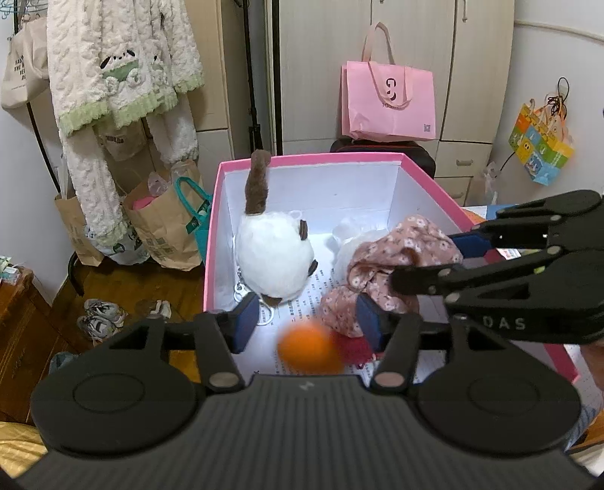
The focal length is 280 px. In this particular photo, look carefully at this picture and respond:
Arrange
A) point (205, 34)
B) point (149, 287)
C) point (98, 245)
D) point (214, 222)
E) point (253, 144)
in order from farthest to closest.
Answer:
point (253, 144) → point (149, 287) → point (98, 245) → point (205, 34) → point (214, 222)

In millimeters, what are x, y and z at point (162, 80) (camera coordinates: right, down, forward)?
(-418, -447, 664)

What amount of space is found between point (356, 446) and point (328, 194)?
0.936 feet

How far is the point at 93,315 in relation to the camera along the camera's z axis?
2.848ft

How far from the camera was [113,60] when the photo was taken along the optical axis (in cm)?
45.5

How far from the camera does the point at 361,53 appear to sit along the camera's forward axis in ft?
2.650

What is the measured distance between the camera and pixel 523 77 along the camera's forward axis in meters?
0.794

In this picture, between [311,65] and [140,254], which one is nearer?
[311,65]

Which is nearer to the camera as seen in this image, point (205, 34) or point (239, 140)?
point (205, 34)

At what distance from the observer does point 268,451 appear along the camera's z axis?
0.039m

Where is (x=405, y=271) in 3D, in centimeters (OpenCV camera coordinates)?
(5.5, 2.1, 14.6)

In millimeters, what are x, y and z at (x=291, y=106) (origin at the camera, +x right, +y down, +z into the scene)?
(-47, -437, 905)

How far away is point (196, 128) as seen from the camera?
1016 mm

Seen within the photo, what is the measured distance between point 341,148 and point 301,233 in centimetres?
72.5

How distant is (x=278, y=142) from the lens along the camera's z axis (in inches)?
30.58

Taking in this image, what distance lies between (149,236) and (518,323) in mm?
978

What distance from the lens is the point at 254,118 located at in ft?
3.756

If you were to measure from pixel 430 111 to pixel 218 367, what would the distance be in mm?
994

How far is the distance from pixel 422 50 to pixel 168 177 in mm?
1048

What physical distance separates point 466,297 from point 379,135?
33.40 inches

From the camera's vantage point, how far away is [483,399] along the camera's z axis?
0.151 ft

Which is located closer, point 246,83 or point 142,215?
point 142,215

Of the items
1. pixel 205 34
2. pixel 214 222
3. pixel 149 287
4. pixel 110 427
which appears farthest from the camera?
pixel 149 287
